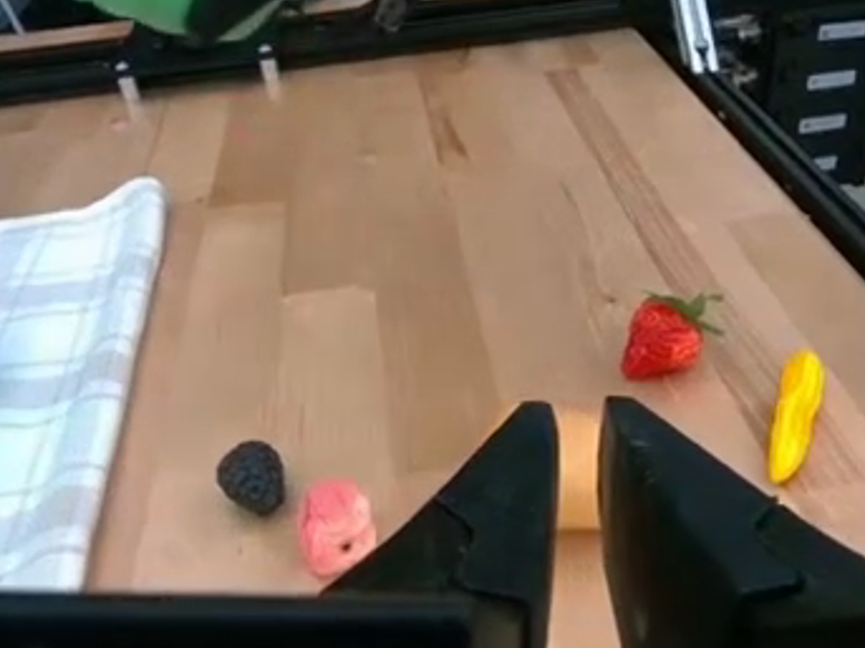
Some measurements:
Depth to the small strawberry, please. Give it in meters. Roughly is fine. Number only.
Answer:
0.33
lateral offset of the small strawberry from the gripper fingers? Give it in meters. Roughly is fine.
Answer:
0.06 right
